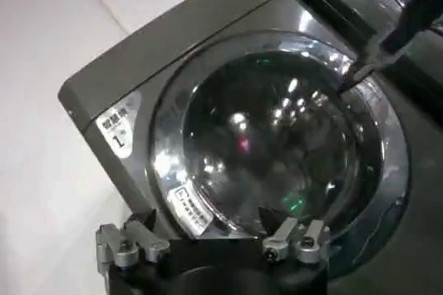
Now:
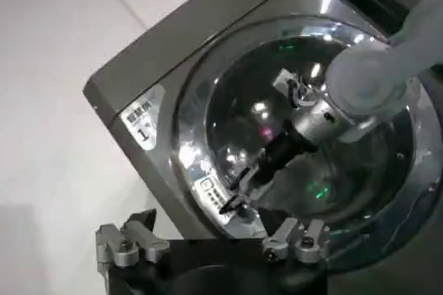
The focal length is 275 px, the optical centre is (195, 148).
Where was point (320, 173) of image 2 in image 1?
[295, 185]
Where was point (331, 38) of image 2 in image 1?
[307, 55]
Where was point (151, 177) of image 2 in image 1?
[125, 186]
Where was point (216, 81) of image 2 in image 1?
[195, 90]
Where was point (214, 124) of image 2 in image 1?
[192, 133]
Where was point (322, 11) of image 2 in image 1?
[300, 28]
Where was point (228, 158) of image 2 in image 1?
[205, 168]
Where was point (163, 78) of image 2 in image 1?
[141, 85]
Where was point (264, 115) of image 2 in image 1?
[242, 126]
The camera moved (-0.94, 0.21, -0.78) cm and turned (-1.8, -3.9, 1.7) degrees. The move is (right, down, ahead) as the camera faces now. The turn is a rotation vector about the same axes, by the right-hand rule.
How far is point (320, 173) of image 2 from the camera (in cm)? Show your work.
In image 1: (295, 185)
Lens distortion: small
Corrected for the turn = (295, 185) rotated by (1.8, 3.9, -1.7) degrees = (317, 174)
Shift in x = 317 - 320 = -3 px, too small to triangulate
Estimated depth ≈ 61.2 cm
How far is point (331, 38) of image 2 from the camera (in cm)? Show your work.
In image 1: (307, 55)
Lens distortion: small
Corrected for the turn = (307, 55) rotated by (1.8, 3.9, -1.7) degrees = (328, 38)
Shift in x = 328 - 331 = -3 px, too small to triangulate
Estimated depth ≈ 60.3 cm
